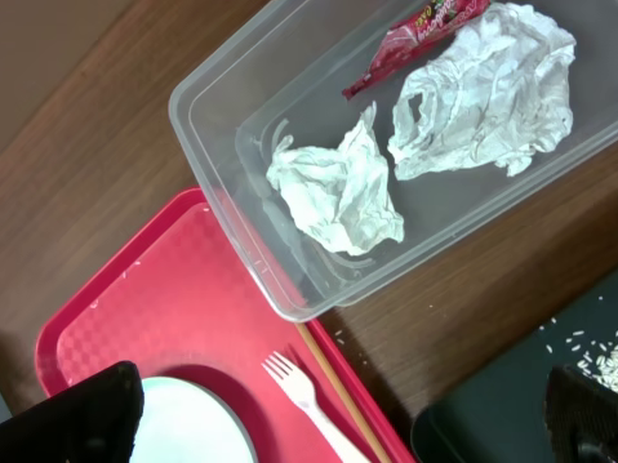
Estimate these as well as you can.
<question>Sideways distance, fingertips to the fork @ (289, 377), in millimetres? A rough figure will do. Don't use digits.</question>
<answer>left: forty-seven millimetres</answer>
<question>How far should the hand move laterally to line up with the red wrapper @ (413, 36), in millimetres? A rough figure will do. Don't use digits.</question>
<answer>right: fifty-two millimetres</answer>
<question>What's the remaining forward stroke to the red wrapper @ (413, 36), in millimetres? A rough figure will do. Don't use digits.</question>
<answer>two hundred seventy-seven millimetres</answer>
